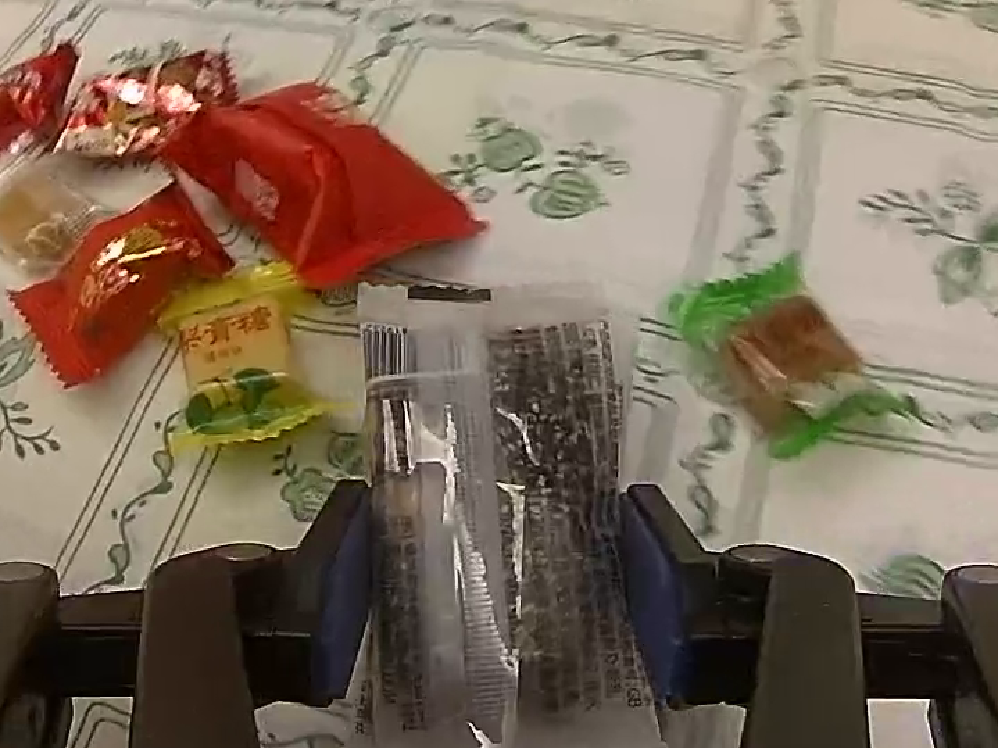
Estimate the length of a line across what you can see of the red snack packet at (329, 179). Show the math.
Real size ≈ 3.2 cm
Endpoints: (271, 244), (376, 129)
Apparent size = √((376 - 271)² + (244 - 129)²) = 156 px
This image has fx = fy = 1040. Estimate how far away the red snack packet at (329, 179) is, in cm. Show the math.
Depth = focal length × real size / apparent size = 1040 × 3.2 / 156 = 21.3 cm
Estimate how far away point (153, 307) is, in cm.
20.7
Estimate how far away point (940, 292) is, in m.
0.203
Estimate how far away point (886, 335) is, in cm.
19.8
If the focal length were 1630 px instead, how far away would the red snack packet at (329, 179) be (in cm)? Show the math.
Depth = focal length × real size / apparent size = 1630 × 3.2 / 156 = 33.4 cm
